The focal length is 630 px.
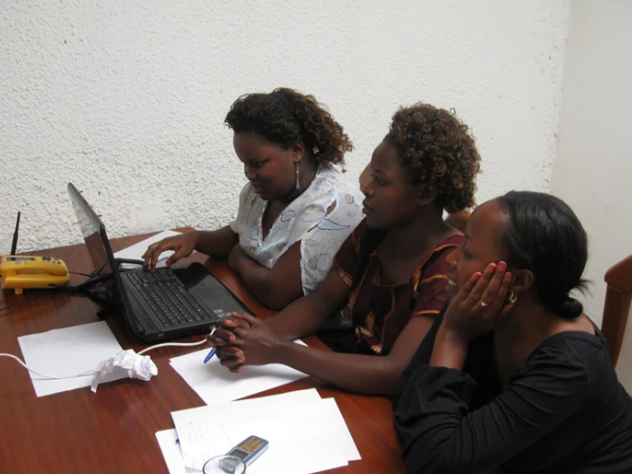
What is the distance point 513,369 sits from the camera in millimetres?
970

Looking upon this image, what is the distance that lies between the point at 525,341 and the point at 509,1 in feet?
5.98

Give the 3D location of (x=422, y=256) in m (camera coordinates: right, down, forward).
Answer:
(0.22, 0.04, 1.28)

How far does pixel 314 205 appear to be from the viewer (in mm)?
1545

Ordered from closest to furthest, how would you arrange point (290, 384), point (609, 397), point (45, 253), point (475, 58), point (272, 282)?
point (609, 397) < point (290, 384) < point (272, 282) < point (45, 253) < point (475, 58)

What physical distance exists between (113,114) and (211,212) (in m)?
0.44

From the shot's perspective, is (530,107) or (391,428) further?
(530,107)

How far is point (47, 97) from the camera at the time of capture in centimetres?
173

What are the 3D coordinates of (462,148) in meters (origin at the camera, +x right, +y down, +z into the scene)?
(0.29, -0.18, 1.25)

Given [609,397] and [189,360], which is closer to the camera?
[609,397]

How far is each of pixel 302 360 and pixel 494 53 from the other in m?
1.75

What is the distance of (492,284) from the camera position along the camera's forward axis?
902 millimetres

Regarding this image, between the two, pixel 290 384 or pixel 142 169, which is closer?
pixel 290 384

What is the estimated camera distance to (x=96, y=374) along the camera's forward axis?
1074mm

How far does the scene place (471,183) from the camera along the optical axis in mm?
1277

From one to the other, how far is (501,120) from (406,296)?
4.95 feet

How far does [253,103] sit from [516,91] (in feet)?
4.41

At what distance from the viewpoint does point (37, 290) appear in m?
1.53

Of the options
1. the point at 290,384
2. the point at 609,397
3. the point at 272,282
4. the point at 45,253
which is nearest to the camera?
the point at 609,397

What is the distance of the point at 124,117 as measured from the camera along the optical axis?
1.84m

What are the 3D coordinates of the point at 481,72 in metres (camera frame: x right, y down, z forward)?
(0.64, -0.63, 2.41)

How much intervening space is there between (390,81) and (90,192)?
109cm

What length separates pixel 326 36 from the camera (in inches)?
82.0
